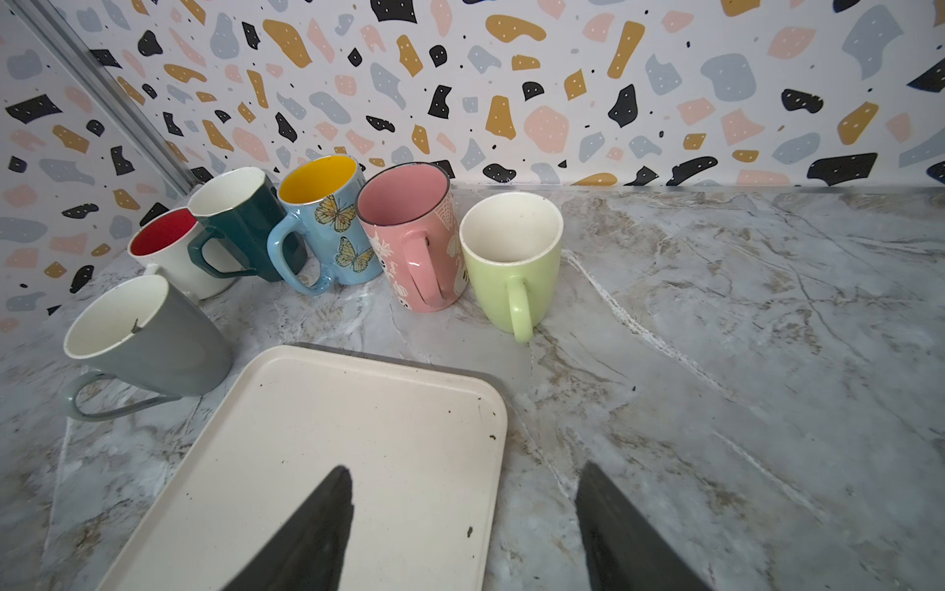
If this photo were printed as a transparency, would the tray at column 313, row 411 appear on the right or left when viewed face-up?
Left

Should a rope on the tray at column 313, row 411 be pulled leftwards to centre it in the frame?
No

